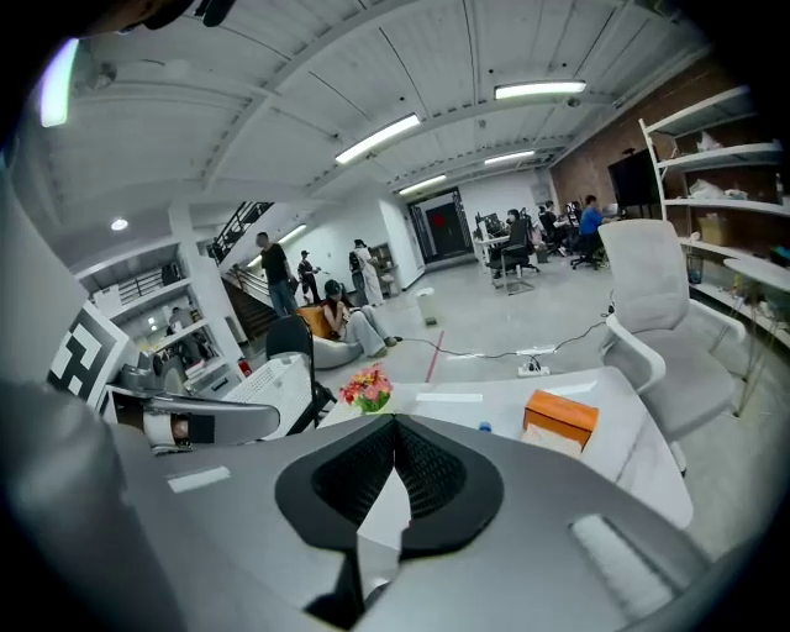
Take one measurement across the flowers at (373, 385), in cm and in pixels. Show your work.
True span ~ 12.4 cm
Opposite edges: (353, 406), (385, 374)
Span in pixels = sqrt((385 - 353)**2 + (406 - 374)**2) = 45 px
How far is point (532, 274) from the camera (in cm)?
278.4
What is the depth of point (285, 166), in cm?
212.5
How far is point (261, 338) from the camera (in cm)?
366.8
